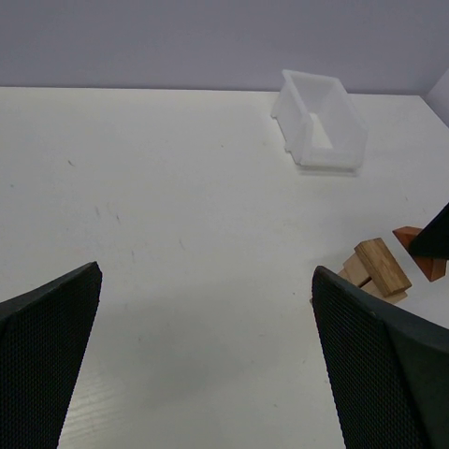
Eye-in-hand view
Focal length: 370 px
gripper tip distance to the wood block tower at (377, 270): 278 mm.
